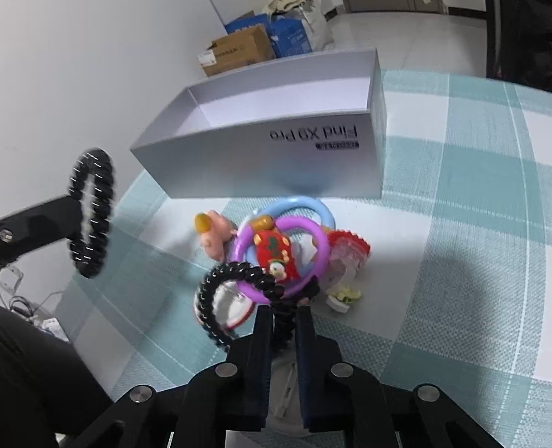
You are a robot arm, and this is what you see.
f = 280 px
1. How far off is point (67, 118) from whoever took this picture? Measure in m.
Around 0.694 m
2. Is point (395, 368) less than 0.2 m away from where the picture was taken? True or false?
True
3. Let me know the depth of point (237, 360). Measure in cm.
Around 8.4 cm
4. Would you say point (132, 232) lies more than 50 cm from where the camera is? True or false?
False
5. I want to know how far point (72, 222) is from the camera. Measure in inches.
Around 3.9 in
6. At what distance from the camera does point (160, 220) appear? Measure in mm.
Around 230 mm
